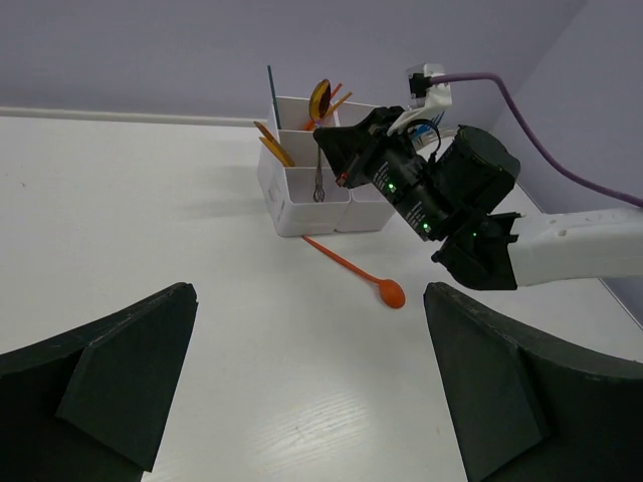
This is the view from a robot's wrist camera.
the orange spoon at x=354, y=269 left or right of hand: Right.
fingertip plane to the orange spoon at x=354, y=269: 0.24 m.
